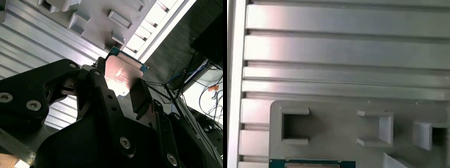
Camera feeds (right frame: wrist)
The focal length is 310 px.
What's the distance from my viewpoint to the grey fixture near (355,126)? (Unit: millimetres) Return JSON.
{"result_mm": 382}
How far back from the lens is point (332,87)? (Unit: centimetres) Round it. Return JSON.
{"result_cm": 39}
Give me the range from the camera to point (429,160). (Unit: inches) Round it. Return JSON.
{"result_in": 15}
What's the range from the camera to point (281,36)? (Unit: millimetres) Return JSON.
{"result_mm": 382}
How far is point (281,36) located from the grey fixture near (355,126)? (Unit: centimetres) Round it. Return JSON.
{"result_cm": 15}
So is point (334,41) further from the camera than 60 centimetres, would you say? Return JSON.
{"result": false}
